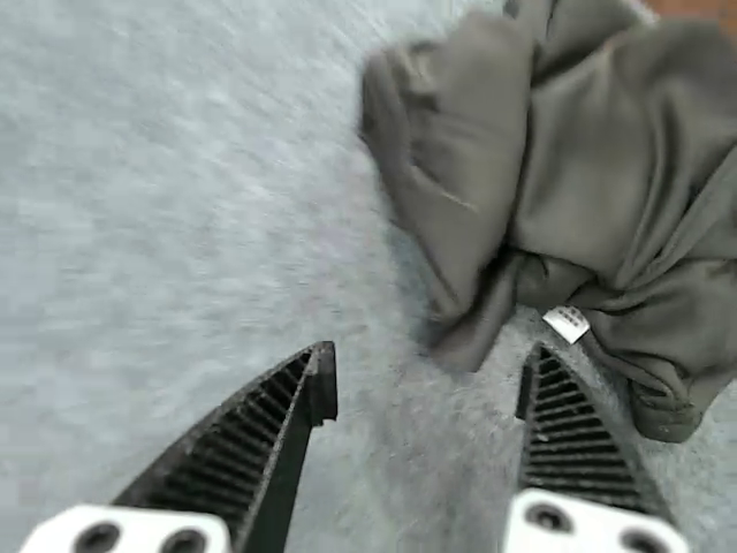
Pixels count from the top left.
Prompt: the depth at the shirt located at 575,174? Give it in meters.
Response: Estimated at 0.141 meters.

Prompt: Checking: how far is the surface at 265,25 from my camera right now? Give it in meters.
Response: 0.180 meters from the camera.

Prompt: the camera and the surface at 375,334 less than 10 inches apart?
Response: Yes.

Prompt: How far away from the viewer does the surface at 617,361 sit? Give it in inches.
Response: The depth is 6.1 inches.

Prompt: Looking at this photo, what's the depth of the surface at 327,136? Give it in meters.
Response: 0.172 meters from the camera.

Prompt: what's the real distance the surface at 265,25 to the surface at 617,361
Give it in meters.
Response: Somewhere around 0.156 meters.

